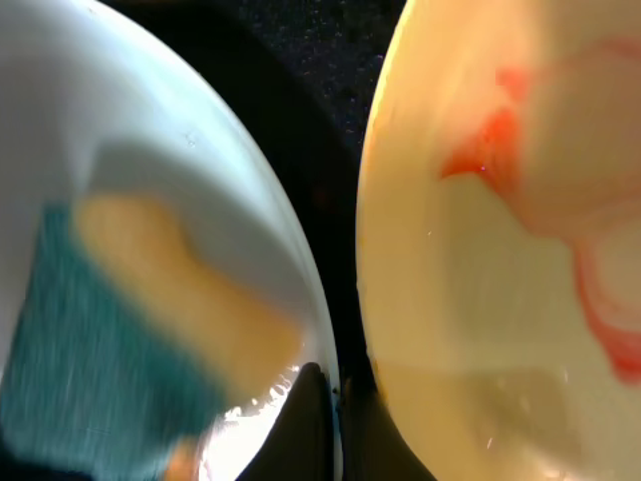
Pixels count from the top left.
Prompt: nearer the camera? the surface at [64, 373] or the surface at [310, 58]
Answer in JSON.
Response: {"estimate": "surface at [310, 58]"}

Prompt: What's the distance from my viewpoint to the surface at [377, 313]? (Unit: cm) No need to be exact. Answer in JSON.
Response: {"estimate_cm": 9}

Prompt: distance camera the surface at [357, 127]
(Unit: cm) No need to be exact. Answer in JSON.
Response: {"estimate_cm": 10}

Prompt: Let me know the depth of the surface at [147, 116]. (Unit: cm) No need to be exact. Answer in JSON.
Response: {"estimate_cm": 10}

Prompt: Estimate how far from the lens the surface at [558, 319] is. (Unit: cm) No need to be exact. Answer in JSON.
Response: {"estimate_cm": 9}

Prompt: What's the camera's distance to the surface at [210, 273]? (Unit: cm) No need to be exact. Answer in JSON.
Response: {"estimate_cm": 11}

